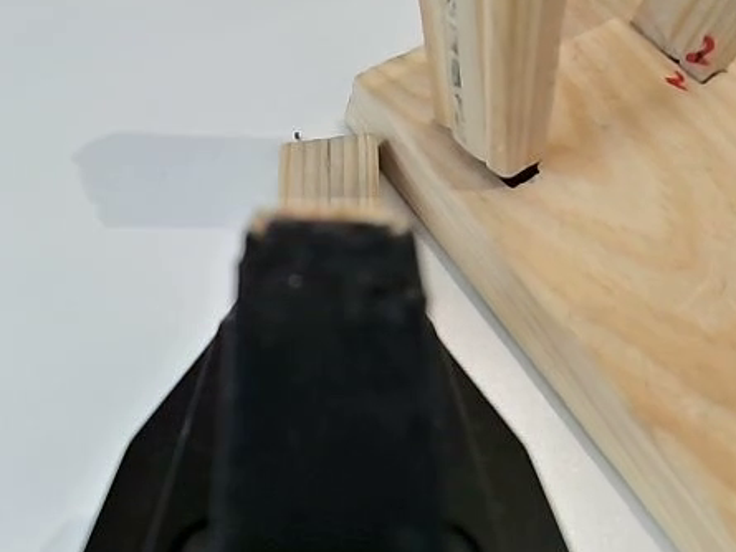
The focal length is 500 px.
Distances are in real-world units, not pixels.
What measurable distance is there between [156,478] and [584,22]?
217 millimetres

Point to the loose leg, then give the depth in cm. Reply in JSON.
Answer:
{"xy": [331, 167], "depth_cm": 16.5}

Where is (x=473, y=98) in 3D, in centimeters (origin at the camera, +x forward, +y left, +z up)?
(14.4, -2.9, 5.0)

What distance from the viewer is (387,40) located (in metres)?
0.228

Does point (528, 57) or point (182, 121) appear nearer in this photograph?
point (528, 57)

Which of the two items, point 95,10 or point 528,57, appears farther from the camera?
point 95,10

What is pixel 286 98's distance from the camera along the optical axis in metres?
0.212

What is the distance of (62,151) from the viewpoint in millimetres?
194

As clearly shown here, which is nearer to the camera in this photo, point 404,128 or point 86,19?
point 404,128

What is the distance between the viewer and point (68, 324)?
16.7 cm

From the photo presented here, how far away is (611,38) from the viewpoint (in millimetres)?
200

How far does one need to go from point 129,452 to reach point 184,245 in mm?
128

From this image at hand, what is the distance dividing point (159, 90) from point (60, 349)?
11.5cm

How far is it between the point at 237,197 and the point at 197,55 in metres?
0.075

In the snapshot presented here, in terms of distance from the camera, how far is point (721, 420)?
140mm

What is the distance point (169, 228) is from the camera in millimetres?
184

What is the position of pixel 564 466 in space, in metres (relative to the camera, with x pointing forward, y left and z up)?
(0.157, -0.060, -0.058)

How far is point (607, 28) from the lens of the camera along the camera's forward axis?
20.2cm
